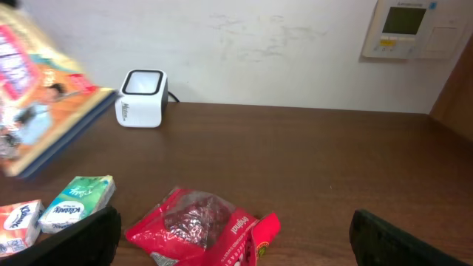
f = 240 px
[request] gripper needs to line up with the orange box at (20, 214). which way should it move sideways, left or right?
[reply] left
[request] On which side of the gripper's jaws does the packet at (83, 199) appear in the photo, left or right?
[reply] left
